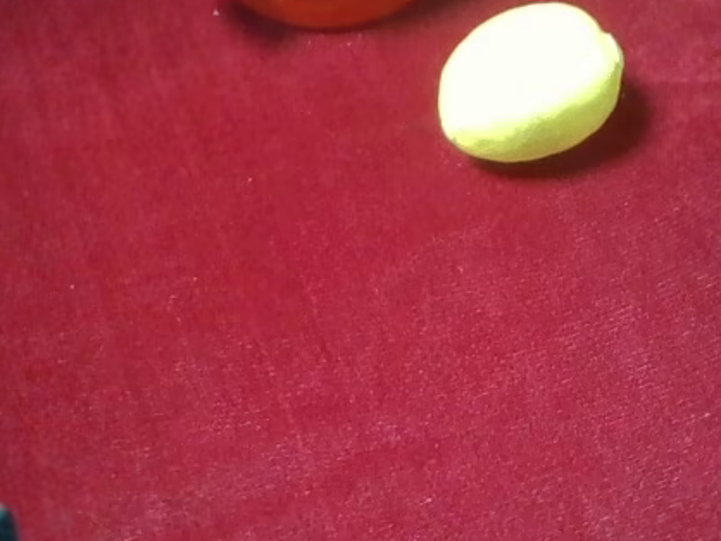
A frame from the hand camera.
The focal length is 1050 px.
**Question:** What's the distance from my viewpoint to the surface at <23, 90>? (in inches)
**Answer:** 21.3

**Question:** The surface at <713, 12> is how far from the surface at <428, 343>? (in inches)
**Answer:** 8.3

**Question:** How far is the surface at <390, 80> beyond the surface at <502, 111> as seen from the camera? (in inches)
**Answer:** 2.7

**Question:** If I'm looking through this camera, how far away is the surface at <156, 54>? (in inches)
**Answer:** 21.2

**Question:** Distance of the surface at <713, 12> from the lens? (in inches)
**Answer:** 19.5

